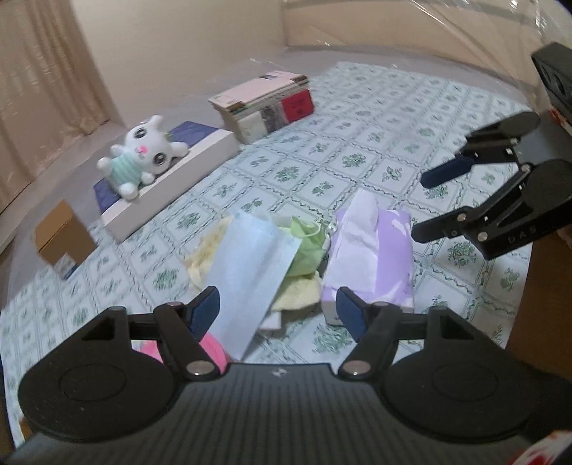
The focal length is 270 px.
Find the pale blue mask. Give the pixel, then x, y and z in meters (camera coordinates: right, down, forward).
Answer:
(250, 265), at (-0.032, 0.045, 0.303)

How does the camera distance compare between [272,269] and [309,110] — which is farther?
[309,110]

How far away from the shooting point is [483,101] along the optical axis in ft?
1.984

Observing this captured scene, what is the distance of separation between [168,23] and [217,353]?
1.541 metres

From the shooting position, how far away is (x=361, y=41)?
1.207 meters

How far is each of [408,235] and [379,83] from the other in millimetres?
747

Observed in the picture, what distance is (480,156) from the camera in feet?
0.583

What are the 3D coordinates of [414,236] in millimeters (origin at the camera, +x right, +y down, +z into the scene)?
(108, 8, 193)

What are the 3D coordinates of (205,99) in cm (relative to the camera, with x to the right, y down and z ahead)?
(-32.0, -55.8, 104.9)

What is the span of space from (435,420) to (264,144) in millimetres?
648

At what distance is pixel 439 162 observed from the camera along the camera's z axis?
1.455ft

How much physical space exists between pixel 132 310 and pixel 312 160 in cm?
44.3

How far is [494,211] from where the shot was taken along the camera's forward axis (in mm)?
130

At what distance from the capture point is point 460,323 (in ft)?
0.241

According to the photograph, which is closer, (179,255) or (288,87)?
(179,255)

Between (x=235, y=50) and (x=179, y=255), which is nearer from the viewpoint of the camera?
(x=179, y=255)

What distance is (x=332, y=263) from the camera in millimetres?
285

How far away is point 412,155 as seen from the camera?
475 mm
